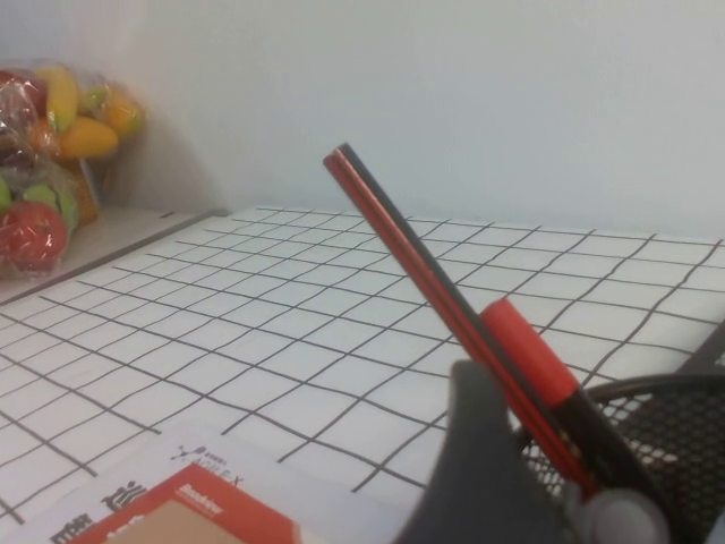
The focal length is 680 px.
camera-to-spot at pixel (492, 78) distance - 574 millimetres
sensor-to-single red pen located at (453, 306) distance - 152 millimetres
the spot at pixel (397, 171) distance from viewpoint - 679 millimetres
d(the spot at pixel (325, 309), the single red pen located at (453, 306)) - 359 millimetres
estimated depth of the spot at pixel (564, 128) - 551 millimetres
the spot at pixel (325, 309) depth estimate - 508 millimetres
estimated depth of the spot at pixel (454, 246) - 588 millimetres
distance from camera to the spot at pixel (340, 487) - 310 millimetres
